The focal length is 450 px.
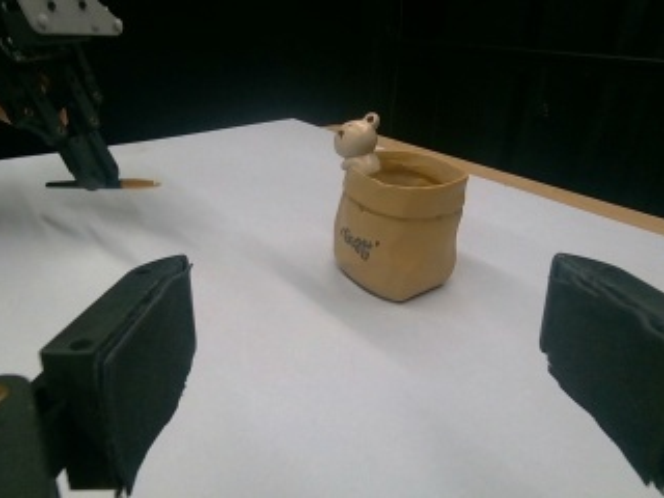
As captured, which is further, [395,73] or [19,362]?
[395,73]

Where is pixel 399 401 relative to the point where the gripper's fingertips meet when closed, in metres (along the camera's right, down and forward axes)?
(0.024, 0.066, 0.102)

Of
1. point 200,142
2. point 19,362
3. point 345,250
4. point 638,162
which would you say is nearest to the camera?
point 19,362

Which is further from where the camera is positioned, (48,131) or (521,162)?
(521,162)

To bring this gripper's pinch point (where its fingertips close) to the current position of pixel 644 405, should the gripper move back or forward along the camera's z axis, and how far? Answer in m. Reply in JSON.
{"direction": "back", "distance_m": 0.042}

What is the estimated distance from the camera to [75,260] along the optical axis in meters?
0.325

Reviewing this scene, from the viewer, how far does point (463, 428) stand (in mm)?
201

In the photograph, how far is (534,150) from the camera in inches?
64.98

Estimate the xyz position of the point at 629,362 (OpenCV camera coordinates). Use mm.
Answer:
(48, 18, 73)

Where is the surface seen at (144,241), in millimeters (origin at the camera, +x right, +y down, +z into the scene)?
(-149, -6, 355)

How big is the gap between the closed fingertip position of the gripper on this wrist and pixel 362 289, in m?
0.190

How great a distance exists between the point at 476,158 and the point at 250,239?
4.838ft

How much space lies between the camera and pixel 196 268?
0.320 metres

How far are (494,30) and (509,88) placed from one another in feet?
0.685

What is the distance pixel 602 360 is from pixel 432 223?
18.6 centimetres

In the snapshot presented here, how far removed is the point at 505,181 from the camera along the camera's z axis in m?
0.548

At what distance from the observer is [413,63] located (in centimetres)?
156.9

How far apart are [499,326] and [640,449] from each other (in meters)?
0.203

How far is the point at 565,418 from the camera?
20.8 cm

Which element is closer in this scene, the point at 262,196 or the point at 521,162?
the point at 262,196

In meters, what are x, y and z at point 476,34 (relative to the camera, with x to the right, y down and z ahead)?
(0.501, -0.747, 1.565)

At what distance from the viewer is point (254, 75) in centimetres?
124.6

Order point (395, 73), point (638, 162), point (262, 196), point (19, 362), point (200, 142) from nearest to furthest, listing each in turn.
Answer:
1. point (19, 362)
2. point (262, 196)
3. point (200, 142)
4. point (395, 73)
5. point (638, 162)

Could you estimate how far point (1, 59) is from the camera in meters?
0.298

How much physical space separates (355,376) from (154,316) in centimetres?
16.6

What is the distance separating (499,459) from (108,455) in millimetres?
170

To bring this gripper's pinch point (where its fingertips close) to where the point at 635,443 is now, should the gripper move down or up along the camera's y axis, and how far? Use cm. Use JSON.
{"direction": "down", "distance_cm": 2.5}
